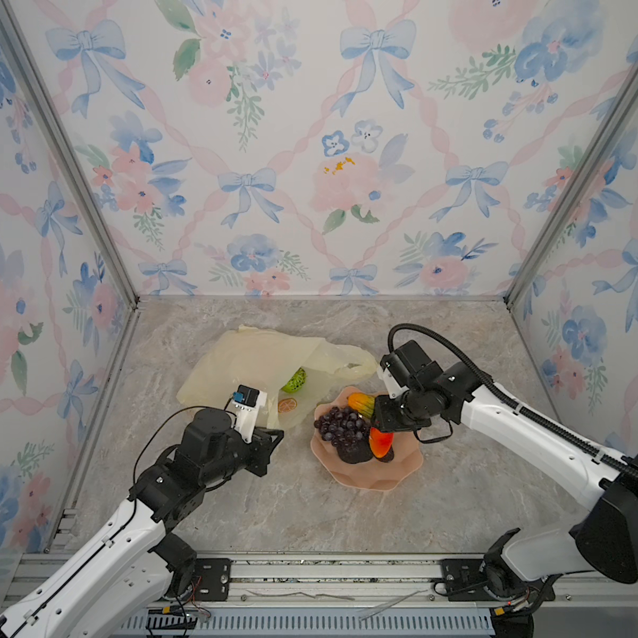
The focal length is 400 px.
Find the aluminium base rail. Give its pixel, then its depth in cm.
(411, 595), 74.4 cm
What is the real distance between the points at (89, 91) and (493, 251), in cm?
108.8
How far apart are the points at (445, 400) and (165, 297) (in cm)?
96.4
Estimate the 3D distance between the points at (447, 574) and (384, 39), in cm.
104.7
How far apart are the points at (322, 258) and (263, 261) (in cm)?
17.6
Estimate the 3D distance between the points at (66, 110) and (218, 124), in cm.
32.4
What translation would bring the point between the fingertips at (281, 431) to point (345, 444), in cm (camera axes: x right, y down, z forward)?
13.6, 4.9, 9.8
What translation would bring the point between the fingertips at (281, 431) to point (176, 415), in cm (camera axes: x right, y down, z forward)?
-16.4, -5.6, -12.5
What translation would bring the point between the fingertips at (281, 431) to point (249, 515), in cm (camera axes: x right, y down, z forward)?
-7.0, 19.3, 7.0
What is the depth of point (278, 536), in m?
0.810
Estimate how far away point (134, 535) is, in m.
0.502
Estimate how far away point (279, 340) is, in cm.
90.8
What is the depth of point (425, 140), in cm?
92.0
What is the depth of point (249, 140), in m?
0.921
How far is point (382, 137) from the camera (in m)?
0.921
